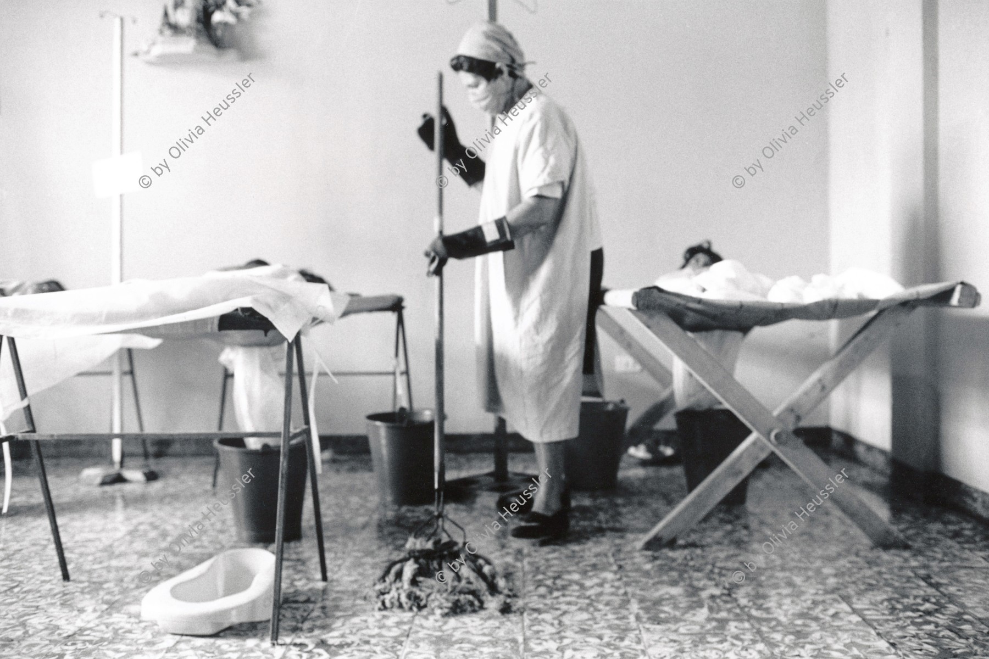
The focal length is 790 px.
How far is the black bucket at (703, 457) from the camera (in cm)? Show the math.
Endpoints: (720, 408), (720, 503)
Real size ≈ 29.0 cm
Size in pixels = 503 − 408 = 95 px
Distance = focal length × real size / size in pixels = 790 × 29.0 / 95 = 241.2 cm
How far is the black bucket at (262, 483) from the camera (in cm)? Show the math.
Endpoints: (243, 439), (244, 542)
Real size ≈ 27.9 cm
Size in pixels = √((244 − 243)² + (542 − 439)²) = 103 px
Distance = focal length × real size / size in pixels = 790 × 27.9 / 103 = 214.0 cm
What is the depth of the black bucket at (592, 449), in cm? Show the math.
Endpoints: (599, 398), (590, 490)
Real size ≈ 32.0 cm
Size in pixels = √((599 − 590)² + (490 − 398)²) = 92 px
Distance = focal length × real size / size in pixels = 790 × 32.0 / 92 = 274.8 cm
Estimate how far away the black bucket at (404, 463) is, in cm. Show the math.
Endpoints: (400, 411), (400, 505)
Real size ≈ 30.8 cm
Size in pixels = 505 − 411 = 94 px
Distance = focal length × real size / size in pixels = 790 × 30.8 / 94 = 258.9 cm
